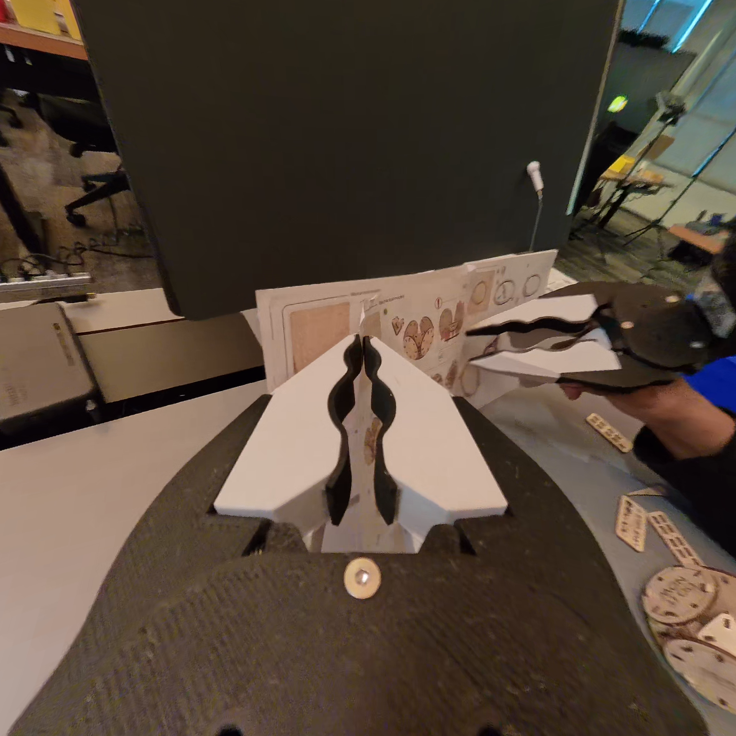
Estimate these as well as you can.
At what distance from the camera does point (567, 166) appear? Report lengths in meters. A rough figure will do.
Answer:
about 0.34 meters
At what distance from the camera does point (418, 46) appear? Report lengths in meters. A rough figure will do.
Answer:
about 0.19 meters
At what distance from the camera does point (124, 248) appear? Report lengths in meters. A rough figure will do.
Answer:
about 1.52 meters
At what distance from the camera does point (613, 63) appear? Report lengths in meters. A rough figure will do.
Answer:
about 4.33 meters
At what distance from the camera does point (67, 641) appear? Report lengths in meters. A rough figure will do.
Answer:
about 0.17 meters
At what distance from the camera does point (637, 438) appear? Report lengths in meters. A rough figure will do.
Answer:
about 0.33 meters
